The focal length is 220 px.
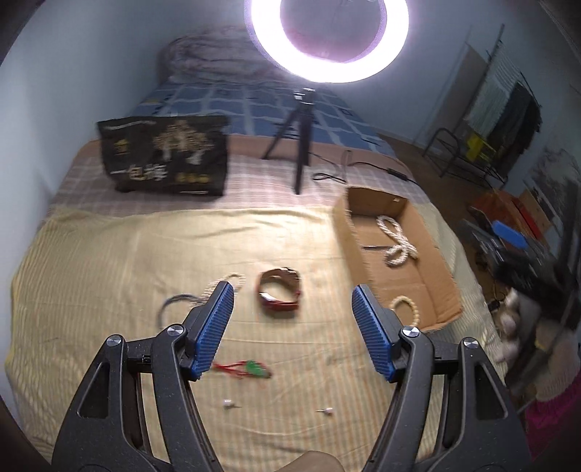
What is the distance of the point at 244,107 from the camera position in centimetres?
71.5

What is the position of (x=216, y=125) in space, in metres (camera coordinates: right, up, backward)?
(-0.108, 0.151, -0.290)

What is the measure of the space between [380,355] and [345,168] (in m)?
0.526

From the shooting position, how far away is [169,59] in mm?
687

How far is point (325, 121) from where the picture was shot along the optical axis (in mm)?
803

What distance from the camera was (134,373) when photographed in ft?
0.189

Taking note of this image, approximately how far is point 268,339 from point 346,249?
0.579 ft

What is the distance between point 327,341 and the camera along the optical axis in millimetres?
261

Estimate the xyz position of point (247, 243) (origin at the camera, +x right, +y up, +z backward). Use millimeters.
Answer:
(-64, -21, -330)

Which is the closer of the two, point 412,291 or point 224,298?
point 224,298

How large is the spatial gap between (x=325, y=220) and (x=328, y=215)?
16 millimetres

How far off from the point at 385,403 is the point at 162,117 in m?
0.508

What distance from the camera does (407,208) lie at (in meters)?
0.416

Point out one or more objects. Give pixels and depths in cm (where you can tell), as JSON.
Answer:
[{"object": "cord", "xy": [249, 368]}, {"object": "cardboard box", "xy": [441, 275], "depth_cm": 32.4}, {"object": "bag", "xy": [165, 157], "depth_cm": 30.7}, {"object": "striped cloth", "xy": [108, 261], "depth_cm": 24.1}, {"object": "watch", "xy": [279, 295], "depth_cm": 29.0}, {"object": "metal ring", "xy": [178, 309]}]

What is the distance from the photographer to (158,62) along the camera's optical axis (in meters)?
0.683

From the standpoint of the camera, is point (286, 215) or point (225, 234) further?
point (286, 215)

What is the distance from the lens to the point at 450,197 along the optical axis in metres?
1.432

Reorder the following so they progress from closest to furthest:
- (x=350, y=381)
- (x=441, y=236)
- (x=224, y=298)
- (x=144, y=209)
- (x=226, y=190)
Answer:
(x=224, y=298)
(x=350, y=381)
(x=144, y=209)
(x=226, y=190)
(x=441, y=236)
